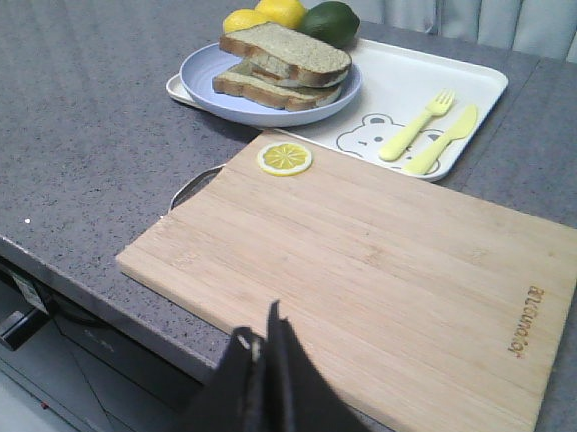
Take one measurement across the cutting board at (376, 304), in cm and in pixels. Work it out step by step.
Real size: about 32.8 cm
Edge pixels: (147, 230), (553, 362)
Size in pixels = sqrt((553 - 147)^2 + (362 - 230)^2) = 427 px
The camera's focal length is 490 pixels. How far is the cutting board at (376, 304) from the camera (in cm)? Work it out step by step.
Distance from the camera = focal length * real size / size in pixels = 490 * 32.8 / 427 = 37.6 cm
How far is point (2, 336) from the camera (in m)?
0.658
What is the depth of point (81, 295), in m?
0.433
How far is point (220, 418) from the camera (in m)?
0.075
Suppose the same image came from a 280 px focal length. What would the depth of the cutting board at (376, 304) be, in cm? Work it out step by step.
Distance from the camera = focal length * real size / size in pixels = 280 * 32.8 / 427 = 21.5 cm
